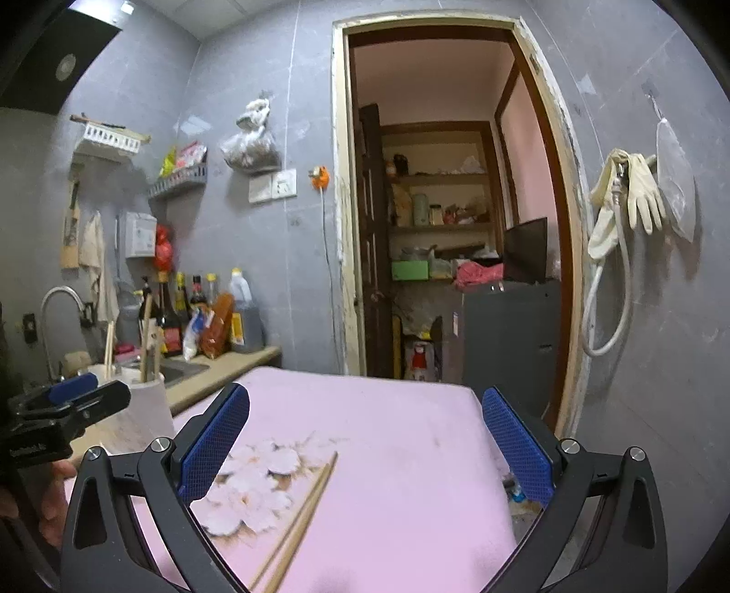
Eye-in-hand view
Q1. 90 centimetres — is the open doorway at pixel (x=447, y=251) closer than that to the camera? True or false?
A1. False

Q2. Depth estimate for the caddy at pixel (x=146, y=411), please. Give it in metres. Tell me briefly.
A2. The caddy at pixel (x=146, y=411) sits 0.213 metres from the camera.

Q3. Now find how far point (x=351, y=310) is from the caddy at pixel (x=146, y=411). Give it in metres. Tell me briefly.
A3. The actual distance between the caddy at pixel (x=146, y=411) and point (x=351, y=310) is close to 0.636 metres.

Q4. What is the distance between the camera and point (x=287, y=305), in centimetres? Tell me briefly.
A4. The depth of point (x=287, y=305) is 83.9 centimetres.

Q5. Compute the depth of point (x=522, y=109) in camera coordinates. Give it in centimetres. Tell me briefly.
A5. Measured from the camera, point (x=522, y=109) is 108.6 centimetres away.

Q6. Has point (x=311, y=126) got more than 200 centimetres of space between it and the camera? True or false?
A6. False

